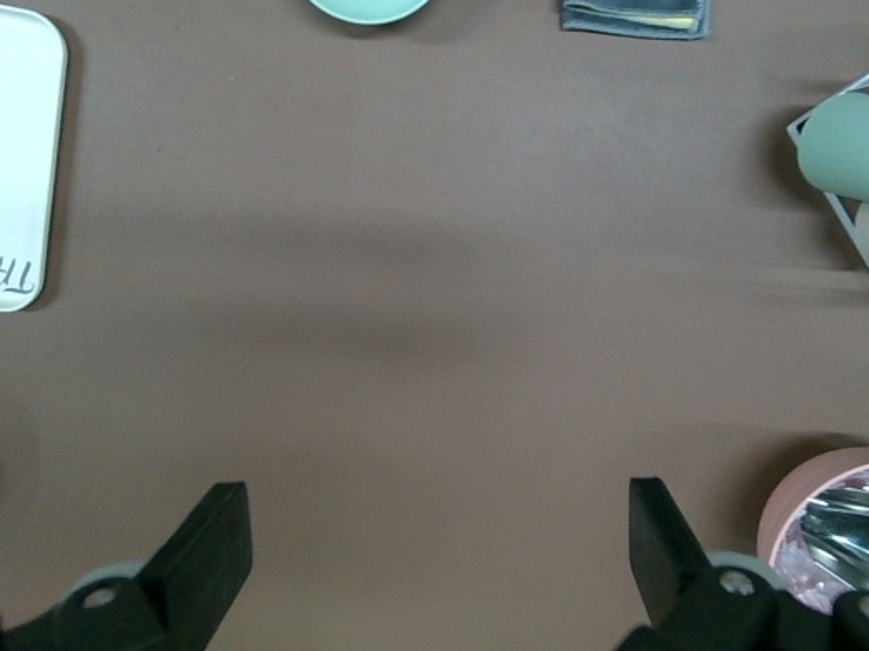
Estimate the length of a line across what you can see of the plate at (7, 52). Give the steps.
True size ~ 26.6 cm
Opposite edges: (6, 7), (6, 310)
Apparent size = 310 - 7 = 303 px
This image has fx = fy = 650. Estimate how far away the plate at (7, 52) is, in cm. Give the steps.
Depth = focal length * true size / apparent size = 650 * 26.6 / 303 = 57.1 cm
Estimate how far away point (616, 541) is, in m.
0.60
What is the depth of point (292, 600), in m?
0.62
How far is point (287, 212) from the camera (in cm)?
56.9
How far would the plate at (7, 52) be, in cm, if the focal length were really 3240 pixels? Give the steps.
Depth = focal length * true size / apparent size = 3240 * 26.6 / 303 = 284.4 cm
